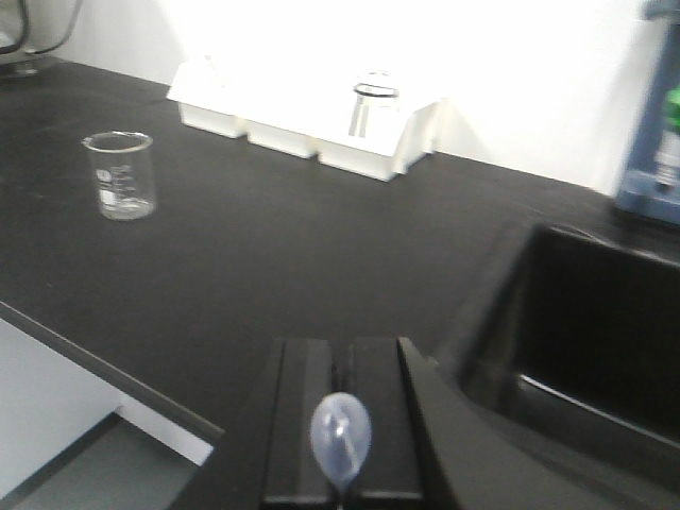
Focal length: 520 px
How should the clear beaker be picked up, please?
Please grip it gently around its sides and keep it upright, as it may be breakable.
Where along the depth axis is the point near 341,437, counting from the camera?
around 89 millimeters
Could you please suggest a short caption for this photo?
Dark lab-style bench with a sink
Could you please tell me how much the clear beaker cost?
I'm sorry, but the photo doesn't show what the beaker cost.
